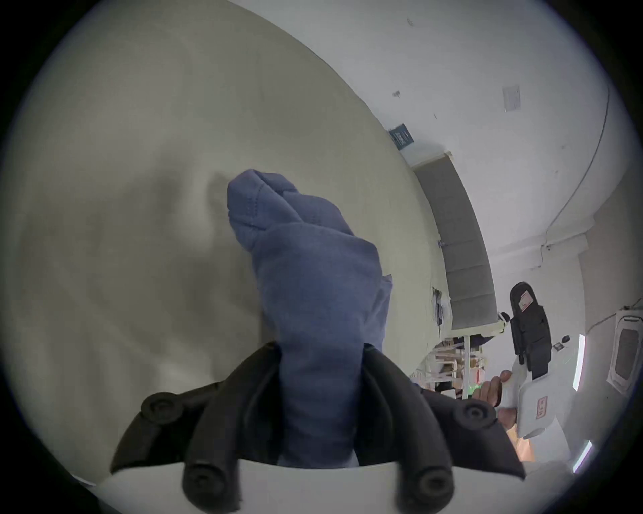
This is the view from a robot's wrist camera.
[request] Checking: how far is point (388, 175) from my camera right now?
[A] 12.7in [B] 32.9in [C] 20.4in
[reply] C
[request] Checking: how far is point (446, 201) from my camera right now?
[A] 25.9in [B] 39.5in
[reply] B
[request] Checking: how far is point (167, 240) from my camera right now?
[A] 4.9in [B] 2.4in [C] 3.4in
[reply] C
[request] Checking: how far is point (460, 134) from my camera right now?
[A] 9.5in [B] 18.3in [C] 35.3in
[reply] C
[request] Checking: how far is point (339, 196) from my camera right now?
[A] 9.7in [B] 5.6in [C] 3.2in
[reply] A
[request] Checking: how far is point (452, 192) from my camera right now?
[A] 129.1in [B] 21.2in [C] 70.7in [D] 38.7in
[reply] D
